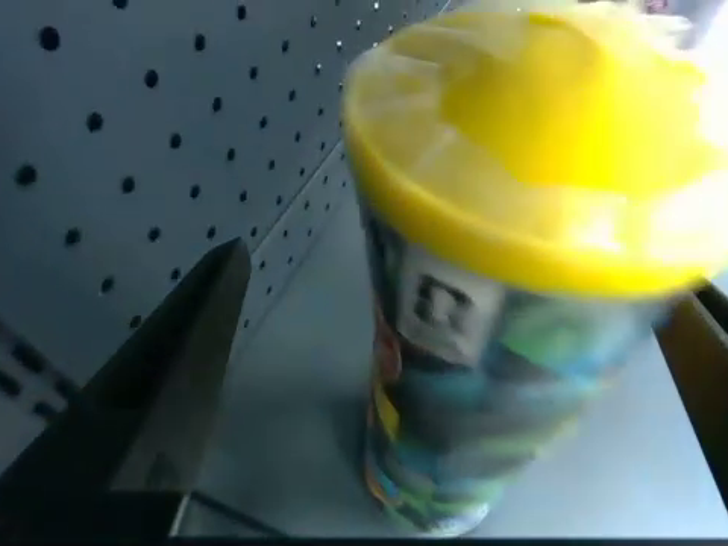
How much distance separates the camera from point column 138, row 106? About 0.174 m
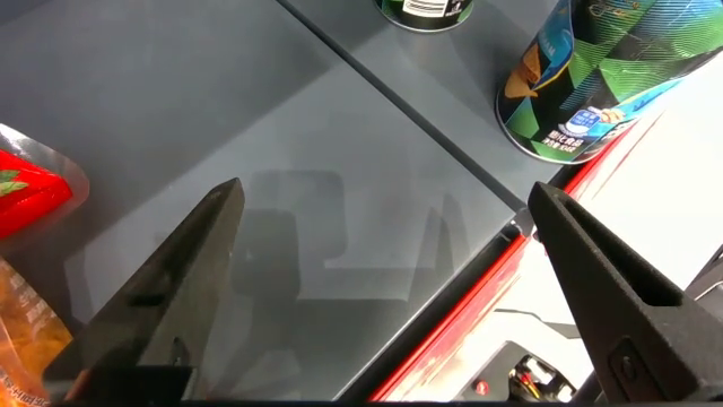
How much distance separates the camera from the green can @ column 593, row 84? About 0.150 m
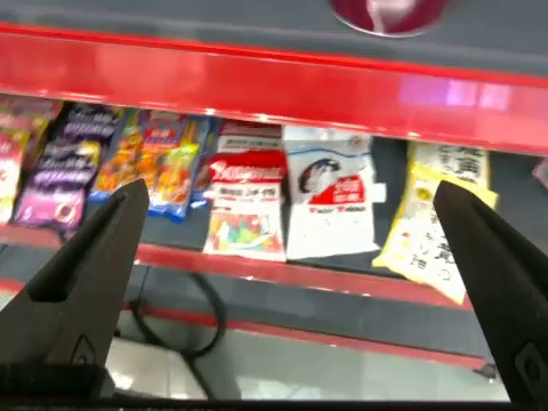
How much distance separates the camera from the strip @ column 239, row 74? About 0.196 m
